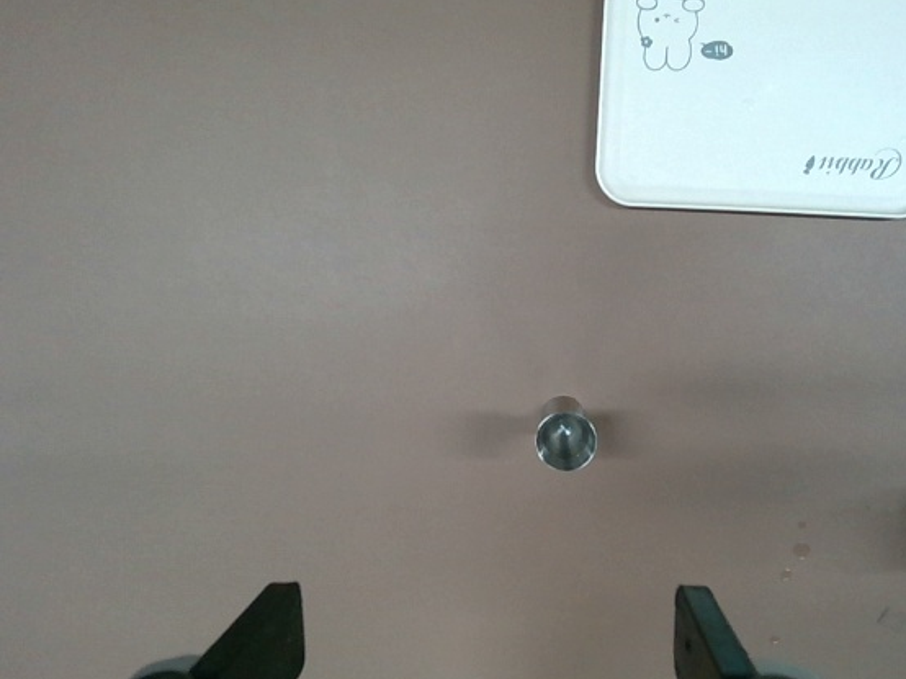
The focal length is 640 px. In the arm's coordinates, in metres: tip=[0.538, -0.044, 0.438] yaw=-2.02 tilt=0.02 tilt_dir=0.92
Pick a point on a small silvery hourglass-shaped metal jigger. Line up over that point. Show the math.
Small silvery hourglass-shaped metal jigger: at (566, 436)
Spot straight below the gripper: (529, 410)
Offset right in the image: about 0.031 m
Offset up in the image: about -0.007 m
Image right, in the arm's axes = (cos(yaw), sin(yaw)) = (cos(-2.02), sin(-2.02)) = (-0.434, -0.901)
Image up, in the arm's axes = (-sin(yaw), cos(yaw)) = (0.901, -0.434)
Move = offset right * image right + offset up * image up = 0.031 * (-0.434, -0.901) + (-0.007) * (0.901, -0.434) = (-0.020, -0.025) m
Goal = tip + move = (0.538, -0.044) + (-0.020, -0.025) = (0.518, -0.069) m
Length of the move = sqrt((-0.020)^2 + (-0.025)^2) = 0.032 m
Lined up before moving (within 0.02 m)? 0.032 >= 0.02, so no
